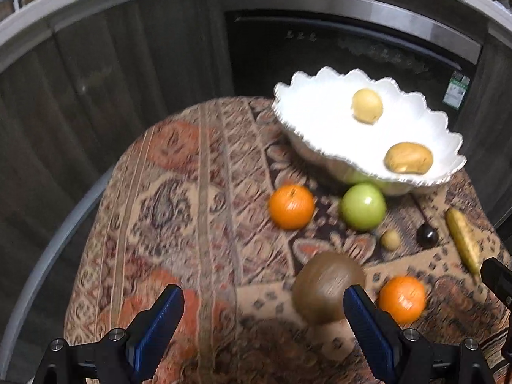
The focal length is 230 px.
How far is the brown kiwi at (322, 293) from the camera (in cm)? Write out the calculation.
Actual span ~ 6.3 cm
Edge pixels: (304, 321), (347, 255)
Span in the image = sqrt((347 - 304)**2 + (321 - 255)**2) = 79 px
Depth = focal length * actual span / span in the image = 230 * 6.3 / 79 = 18.3 cm
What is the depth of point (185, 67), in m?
0.458
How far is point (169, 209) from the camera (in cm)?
26.7
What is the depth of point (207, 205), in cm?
27.0
